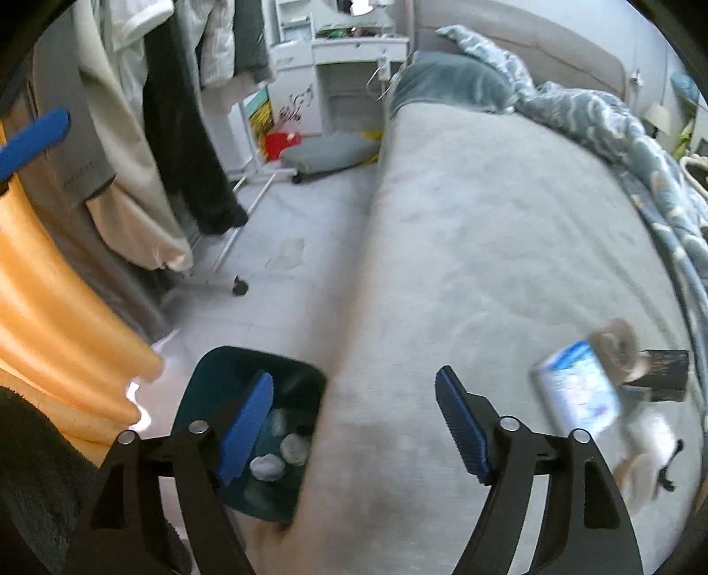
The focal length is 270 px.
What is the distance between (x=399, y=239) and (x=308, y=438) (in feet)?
1.49

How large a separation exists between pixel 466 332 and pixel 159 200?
548 mm

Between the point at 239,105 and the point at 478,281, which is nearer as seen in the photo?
the point at 478,281

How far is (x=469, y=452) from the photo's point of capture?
72 millimetres

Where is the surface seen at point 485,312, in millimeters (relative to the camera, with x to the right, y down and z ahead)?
(106, 11, 200)

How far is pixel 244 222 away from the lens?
0.55 m

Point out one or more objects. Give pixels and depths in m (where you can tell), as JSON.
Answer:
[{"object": "blue-and-white packet", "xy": [575, 394], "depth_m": 0.128}, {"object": "cardboard paper roll", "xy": [615, 350]}, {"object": "black box", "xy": [664, 376]}, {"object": "grey cushion", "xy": [332, 151], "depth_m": 1.160}, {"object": "orange curtain", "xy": [53, 310]}, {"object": "red box", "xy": [279, 144], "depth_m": 1.290}]

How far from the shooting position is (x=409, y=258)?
25.1 centimetres

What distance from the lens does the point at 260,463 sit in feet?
1.51

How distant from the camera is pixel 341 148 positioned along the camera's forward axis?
118.1 centimetres

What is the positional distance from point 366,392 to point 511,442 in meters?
0.13

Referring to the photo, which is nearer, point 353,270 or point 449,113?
point 449,113

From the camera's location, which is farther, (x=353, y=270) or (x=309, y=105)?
(x=309, y=105)

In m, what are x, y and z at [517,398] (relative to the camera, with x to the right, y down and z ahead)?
(0.113, 0.069, 0.153)

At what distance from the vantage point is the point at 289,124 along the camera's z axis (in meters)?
1.33

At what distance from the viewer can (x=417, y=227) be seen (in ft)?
0.91

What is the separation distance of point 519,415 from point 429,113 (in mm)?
682

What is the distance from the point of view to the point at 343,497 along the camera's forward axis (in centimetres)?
13.7
